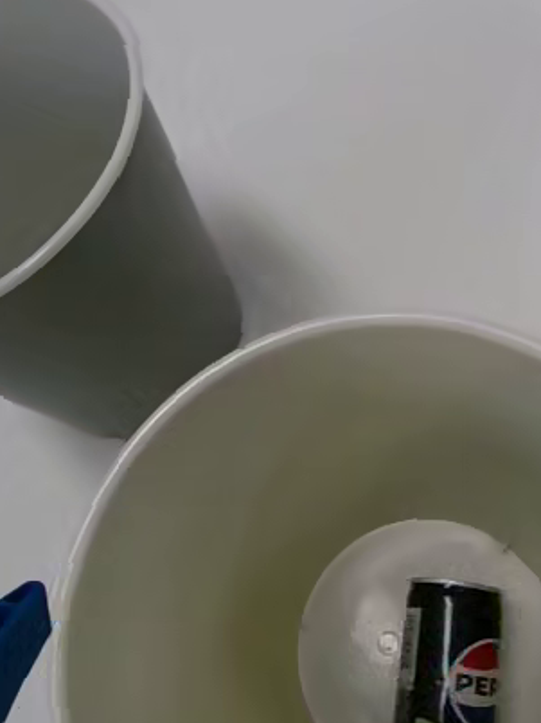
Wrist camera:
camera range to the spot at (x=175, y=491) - 0.27 m.
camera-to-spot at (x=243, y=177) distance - 0.57 m.
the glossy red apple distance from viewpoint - Not visible.
